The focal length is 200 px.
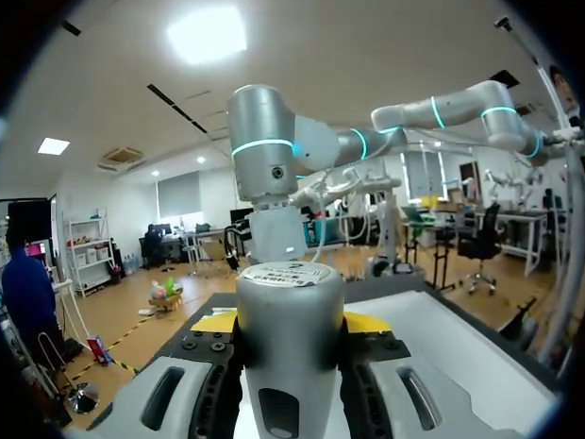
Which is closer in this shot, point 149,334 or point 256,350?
point 256,350

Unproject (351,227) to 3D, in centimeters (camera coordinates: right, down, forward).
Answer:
(137.9, 19.3, 454.2)

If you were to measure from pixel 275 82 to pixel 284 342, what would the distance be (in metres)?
2.68

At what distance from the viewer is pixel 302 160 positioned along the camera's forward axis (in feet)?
1.10

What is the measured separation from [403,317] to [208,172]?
5.41 m

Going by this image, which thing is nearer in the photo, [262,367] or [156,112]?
[262,367]

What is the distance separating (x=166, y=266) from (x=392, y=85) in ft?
19.61

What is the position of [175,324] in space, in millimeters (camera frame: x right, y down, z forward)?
(-1268, 1106, 1655)

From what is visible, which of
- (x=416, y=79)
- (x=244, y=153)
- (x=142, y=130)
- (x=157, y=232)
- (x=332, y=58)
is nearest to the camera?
(x=244, y=153)

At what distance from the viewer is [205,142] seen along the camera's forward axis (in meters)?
3.54

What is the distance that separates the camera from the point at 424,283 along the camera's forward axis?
0.47m

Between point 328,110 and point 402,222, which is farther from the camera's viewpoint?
point 328,110

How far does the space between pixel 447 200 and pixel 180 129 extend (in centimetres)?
523.2

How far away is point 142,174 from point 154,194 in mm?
973

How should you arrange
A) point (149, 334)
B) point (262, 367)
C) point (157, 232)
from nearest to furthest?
1. point (262, 367)
2. point (149, 334)
3. point (157, 232)

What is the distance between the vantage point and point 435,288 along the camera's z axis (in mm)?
1665

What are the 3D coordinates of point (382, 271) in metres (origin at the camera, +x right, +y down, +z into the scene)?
(0.985, 0.560, 1.976)

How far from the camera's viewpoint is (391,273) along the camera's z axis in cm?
178.1

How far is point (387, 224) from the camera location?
2038 mm

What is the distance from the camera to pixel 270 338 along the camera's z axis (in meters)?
0.07

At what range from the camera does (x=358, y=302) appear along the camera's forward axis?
45.6 centimetres

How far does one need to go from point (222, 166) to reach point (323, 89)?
3.51 metres

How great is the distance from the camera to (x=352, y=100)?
263.7 centimetres
